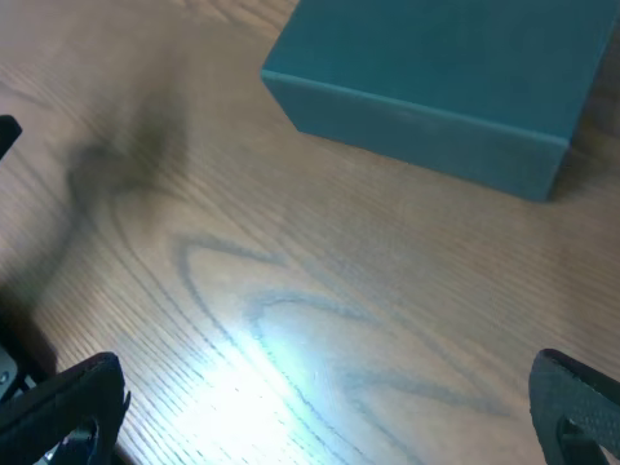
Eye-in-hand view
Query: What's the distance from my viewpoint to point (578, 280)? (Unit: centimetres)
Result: About 27.1 centimetres.
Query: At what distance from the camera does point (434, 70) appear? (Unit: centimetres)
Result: About 24.8 centimetres.
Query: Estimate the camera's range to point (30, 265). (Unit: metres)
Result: About 0.442 metres.
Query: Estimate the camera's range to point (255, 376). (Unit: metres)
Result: About 0.327 metres.
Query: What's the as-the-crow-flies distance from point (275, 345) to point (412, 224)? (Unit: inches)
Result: About 5.6 inches.
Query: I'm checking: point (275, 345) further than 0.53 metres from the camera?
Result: No.
